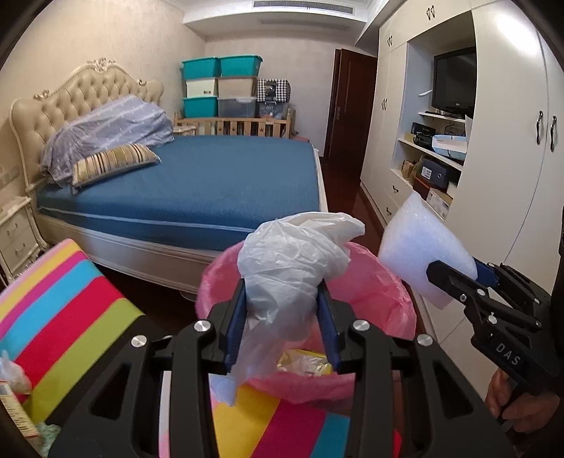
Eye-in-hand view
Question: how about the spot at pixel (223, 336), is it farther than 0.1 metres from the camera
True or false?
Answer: False

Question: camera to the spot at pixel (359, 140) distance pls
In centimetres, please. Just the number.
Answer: 321.6

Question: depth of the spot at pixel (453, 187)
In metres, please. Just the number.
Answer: 0.938

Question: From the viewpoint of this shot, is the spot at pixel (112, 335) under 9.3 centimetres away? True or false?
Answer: False

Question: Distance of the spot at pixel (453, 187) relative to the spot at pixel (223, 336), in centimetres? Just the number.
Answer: 135.3

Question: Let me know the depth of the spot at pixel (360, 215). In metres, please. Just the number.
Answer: 2.084

